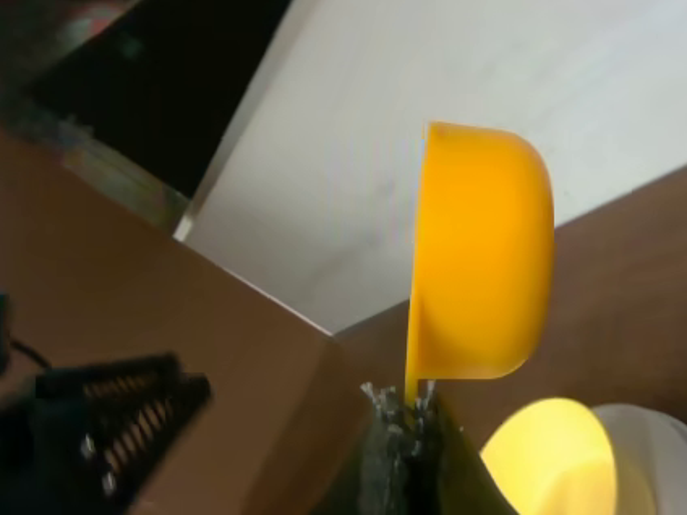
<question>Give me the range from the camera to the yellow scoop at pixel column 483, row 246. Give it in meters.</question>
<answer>0.104</answer>
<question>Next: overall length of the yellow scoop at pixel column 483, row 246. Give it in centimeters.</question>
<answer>5.5</answer>
